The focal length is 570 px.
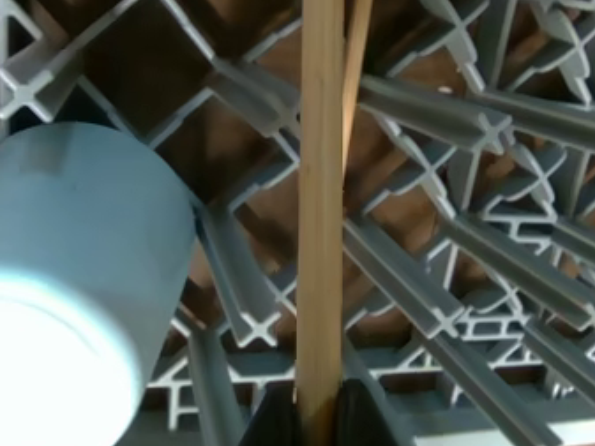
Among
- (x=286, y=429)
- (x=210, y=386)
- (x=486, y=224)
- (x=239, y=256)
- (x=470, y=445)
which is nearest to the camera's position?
(x=286, y=429)

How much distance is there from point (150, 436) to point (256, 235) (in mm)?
97

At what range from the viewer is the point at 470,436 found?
0.270 meters

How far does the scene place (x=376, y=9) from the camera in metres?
0.211

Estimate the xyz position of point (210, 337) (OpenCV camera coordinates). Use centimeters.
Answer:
(-3.5, 4.7, 23.3)

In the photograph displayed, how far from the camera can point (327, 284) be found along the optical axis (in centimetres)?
9.1

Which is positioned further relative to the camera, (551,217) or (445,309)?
(551,217)

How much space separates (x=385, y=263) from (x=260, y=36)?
9.3 centimetres

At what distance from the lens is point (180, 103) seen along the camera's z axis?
207mm

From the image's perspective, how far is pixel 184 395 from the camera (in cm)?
24.4

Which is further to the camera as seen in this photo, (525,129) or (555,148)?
(555,148)

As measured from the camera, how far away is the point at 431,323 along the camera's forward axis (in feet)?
0.523

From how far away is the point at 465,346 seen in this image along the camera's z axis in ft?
0.810

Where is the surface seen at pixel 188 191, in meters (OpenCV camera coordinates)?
(-0.040, -0.012, 0.211)

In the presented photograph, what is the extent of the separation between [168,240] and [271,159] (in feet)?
0.219

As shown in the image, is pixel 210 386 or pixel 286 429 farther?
pixel 210 386

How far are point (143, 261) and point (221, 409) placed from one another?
73 millimetres

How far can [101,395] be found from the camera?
4.86 inches

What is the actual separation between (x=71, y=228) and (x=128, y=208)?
0.90 inches

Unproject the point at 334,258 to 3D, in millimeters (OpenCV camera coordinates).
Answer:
(6, 6, 92)

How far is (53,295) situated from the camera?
0.386 feet

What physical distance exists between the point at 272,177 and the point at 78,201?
8.3cm

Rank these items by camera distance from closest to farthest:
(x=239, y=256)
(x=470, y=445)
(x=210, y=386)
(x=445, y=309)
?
(x=445, y=309) < (x=239, y=256) < (x=210, y=386) < (x=470, y=445)
